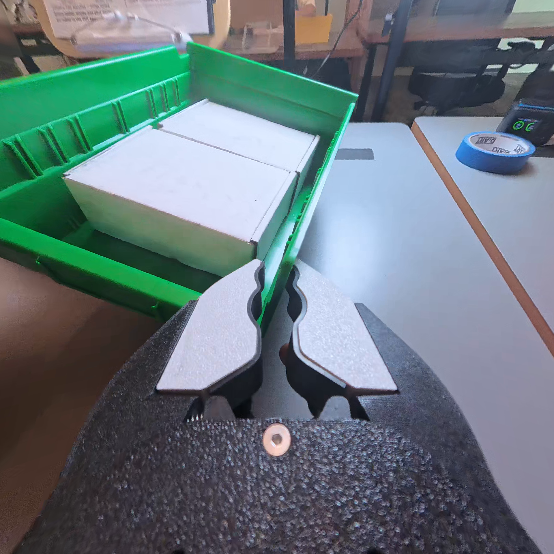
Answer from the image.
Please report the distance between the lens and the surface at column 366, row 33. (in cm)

124.3 centimetres

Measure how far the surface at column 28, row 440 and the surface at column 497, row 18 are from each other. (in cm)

250.1 centimetres

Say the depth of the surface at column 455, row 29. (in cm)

117.8 centimetres

